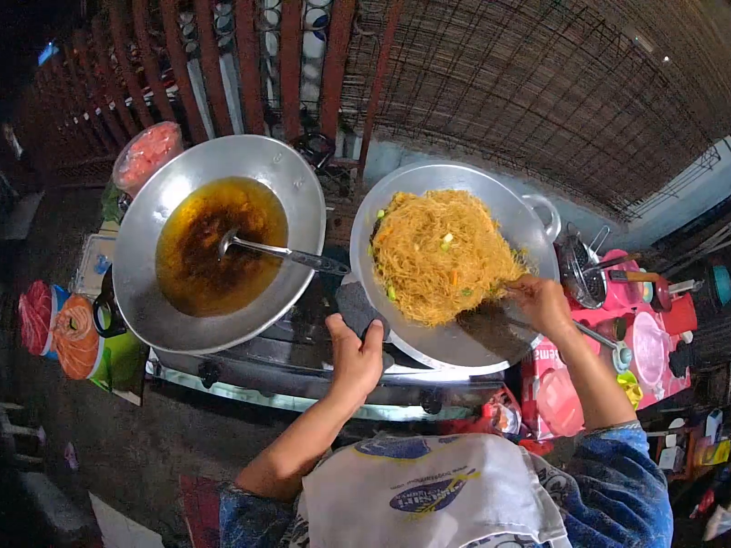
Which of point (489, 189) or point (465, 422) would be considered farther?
point (465, 422)

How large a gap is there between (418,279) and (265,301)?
0.754ft

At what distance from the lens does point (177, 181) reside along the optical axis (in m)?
0.43

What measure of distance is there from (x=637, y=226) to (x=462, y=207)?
1.85 m

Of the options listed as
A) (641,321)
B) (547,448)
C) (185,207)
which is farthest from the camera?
(641,321)

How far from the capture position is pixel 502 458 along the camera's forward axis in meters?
0.21

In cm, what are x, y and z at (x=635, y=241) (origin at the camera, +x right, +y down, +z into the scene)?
(193.9, -26.7, 132.8)

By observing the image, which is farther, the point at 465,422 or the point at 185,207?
the point at 465,422

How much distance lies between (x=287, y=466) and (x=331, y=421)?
0.08 meters

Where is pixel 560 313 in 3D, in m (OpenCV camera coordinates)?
(0.254, 0.051, 0.301)

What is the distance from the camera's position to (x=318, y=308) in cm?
46.8

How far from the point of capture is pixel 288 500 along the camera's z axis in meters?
0.24

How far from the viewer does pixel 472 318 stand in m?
0.46

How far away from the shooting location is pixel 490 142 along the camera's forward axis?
112.1 cm

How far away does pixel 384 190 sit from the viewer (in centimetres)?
45.7

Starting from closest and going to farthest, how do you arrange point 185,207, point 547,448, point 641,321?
point 185,207 → point 547,448 → point 641,321

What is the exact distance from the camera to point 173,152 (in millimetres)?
702

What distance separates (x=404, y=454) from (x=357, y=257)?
0.27 meters

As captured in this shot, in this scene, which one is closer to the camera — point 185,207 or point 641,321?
point 185,207

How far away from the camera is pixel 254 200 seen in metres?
0.48

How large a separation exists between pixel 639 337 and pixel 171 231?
1.32 meters

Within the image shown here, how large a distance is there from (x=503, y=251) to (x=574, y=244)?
0.37m

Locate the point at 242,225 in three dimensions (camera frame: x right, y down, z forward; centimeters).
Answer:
(-22.3, -8.7, 47.0)
